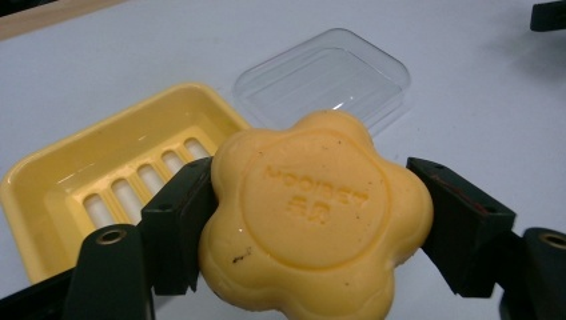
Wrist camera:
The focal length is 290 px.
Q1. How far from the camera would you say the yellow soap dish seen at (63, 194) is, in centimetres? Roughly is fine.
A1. About 17 cm.

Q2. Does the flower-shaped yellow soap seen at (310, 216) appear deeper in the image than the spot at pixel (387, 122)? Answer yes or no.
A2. No

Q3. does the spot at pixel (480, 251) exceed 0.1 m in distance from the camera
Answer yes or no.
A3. No

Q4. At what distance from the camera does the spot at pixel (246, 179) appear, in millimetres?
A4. It's roughly 64 mm from the lens.

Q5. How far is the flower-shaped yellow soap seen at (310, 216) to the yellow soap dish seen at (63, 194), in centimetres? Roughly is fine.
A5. 18 cm

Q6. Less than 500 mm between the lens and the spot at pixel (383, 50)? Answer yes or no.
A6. Yes

